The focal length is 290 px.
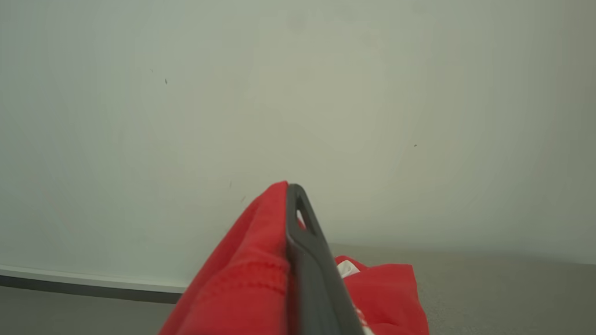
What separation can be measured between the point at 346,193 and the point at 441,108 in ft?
0.900

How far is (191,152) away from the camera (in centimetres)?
61.0

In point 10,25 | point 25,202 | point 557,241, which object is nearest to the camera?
point 10,25

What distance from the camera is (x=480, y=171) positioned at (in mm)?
650

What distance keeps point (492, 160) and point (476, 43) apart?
0.265 m

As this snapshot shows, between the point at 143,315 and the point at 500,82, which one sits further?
the point at 143,315

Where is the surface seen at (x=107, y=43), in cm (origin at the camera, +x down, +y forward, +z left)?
(-23.8, 53.1, 36.3)

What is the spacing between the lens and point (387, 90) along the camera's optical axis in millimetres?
581

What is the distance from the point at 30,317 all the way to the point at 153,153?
497 millimetres

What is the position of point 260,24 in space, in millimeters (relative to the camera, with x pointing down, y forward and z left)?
(-267, 531, 70)

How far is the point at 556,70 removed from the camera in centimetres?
57.4

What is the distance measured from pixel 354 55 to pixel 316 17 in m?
0.101

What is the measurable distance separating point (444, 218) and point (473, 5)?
46.2 cm

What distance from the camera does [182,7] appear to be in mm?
517

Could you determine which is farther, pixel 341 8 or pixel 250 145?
pixel 250 145

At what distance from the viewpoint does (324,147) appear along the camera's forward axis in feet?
2.026

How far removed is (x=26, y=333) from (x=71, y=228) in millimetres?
247

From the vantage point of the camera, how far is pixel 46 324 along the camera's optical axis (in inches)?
23.31

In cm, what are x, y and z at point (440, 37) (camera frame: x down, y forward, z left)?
(-25.3, 54.6, -27.6)

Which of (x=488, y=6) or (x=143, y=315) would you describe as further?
(x=143, y=315)

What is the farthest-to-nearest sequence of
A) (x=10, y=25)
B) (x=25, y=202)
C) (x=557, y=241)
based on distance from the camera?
(x=557, y=241), (x=25, y=202), (x=10, y=25)

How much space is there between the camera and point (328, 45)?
54.8 centimetres

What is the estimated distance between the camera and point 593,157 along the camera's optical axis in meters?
0.650
